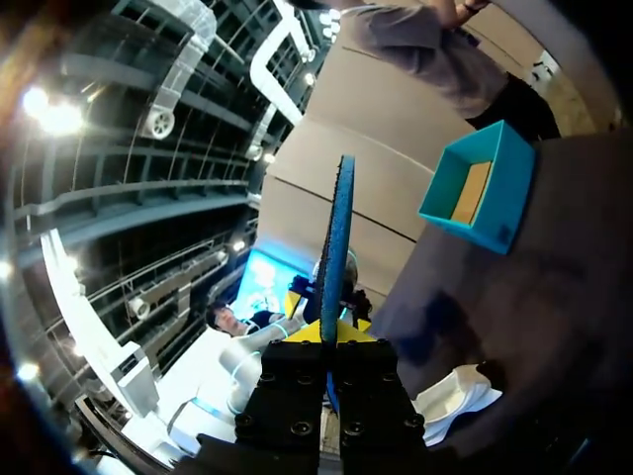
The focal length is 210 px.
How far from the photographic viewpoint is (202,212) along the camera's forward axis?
15.542 feet

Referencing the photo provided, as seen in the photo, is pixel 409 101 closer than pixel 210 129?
Yes

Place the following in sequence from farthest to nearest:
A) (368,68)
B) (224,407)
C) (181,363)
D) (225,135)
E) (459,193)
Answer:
(225,135) → (181,363) → (368,68) → (459,193) → (224,407)

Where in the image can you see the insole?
(338, 248)

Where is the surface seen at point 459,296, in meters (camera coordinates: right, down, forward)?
(0.364, 0.148, 0.493)

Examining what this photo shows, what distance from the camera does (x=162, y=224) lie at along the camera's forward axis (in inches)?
140.61

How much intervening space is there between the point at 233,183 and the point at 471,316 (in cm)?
641.3

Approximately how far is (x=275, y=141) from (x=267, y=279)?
5091 mm

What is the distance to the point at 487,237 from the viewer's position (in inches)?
14.13

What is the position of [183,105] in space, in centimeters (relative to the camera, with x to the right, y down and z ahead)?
(-299.1, -282.1, 274.6)

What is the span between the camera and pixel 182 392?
83.45 inches

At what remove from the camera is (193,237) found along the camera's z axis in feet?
15.79

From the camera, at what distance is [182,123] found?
3.01m

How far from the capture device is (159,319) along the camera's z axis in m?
4.03

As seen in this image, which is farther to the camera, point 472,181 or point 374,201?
point 374,201

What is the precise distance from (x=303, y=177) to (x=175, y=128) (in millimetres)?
3708

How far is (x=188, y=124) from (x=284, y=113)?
2629 millimetres

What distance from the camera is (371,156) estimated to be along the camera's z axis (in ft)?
5.65
